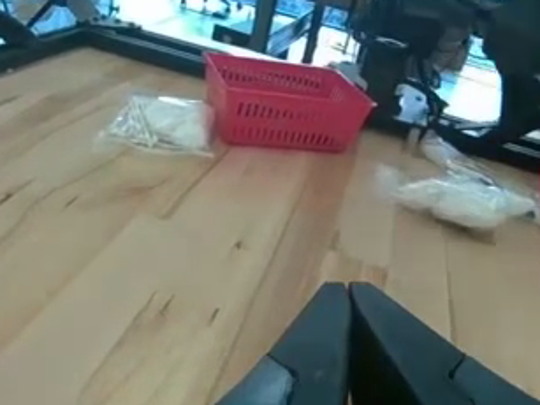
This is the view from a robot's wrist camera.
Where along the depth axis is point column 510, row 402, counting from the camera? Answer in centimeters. about 5.9 cm
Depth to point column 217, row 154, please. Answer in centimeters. about 51.0 cm
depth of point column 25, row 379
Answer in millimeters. about 262 mm
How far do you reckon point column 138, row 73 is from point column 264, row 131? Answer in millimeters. about 214 mm
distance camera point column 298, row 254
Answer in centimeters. about 39.5 cm
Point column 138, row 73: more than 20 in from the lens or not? yes
